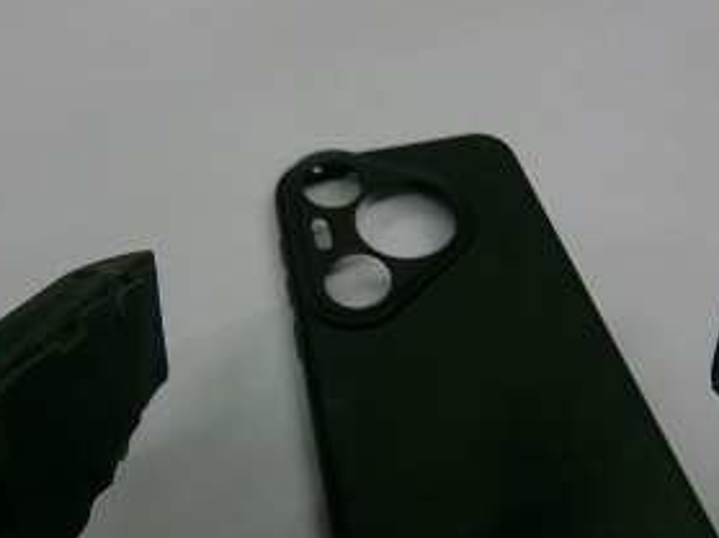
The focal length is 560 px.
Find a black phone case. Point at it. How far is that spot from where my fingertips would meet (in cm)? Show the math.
Where the fingertips would meet: at (438, 288), depth ~ 11.2 cm
Black phone case: at (498, 459), depth ~ 11.8 cm
Forward = object depth - fingertip depth = 11.8 - 11.2 = 0.6 cm
Right of the fingertips ~ 1.3 cm
Down from the fingertips ~ 3.7 cm
Total distance = sqrt(forward**2 + right**2 + down**2) = sqrt(0.6**2 + 1.3**2 + 3.7**2) = 4.0 cm
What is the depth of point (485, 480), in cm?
11.5
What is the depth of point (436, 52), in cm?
22.4
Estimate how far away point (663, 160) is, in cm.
18.8
